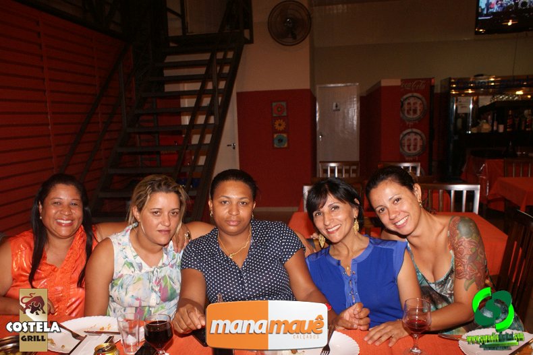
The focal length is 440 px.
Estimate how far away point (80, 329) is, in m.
1.353
